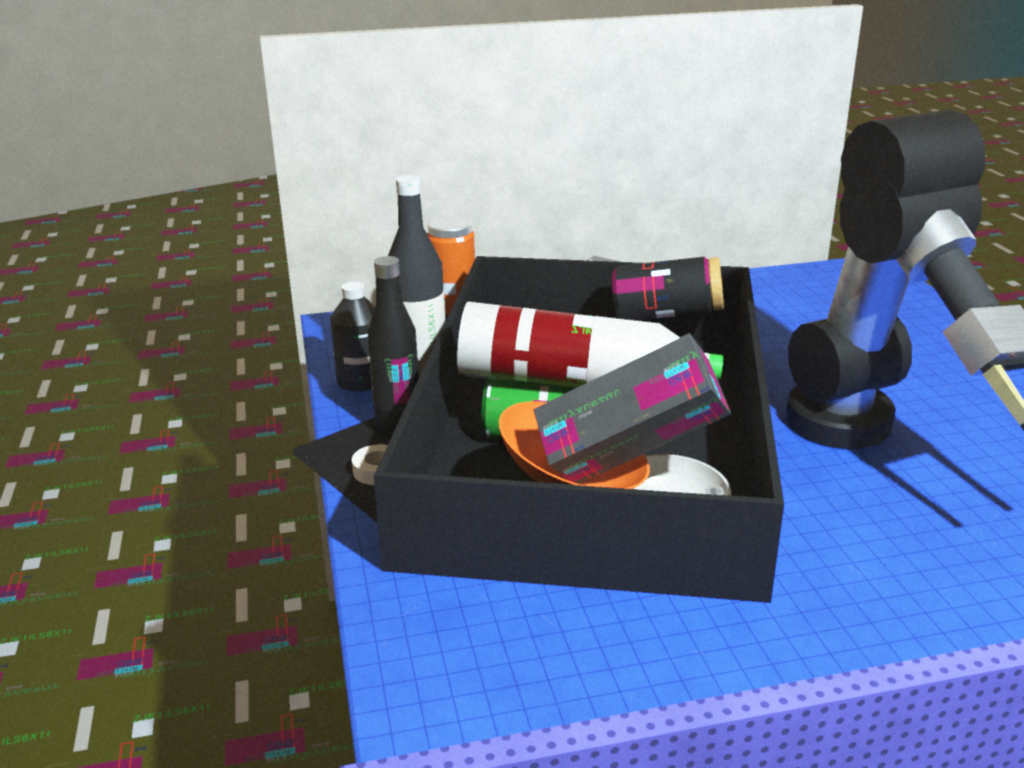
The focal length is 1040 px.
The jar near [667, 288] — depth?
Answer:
~1.42 meters
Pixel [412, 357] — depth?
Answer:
~1.29 meters
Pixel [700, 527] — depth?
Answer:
~1.01 meters
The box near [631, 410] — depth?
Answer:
~1.07 meters
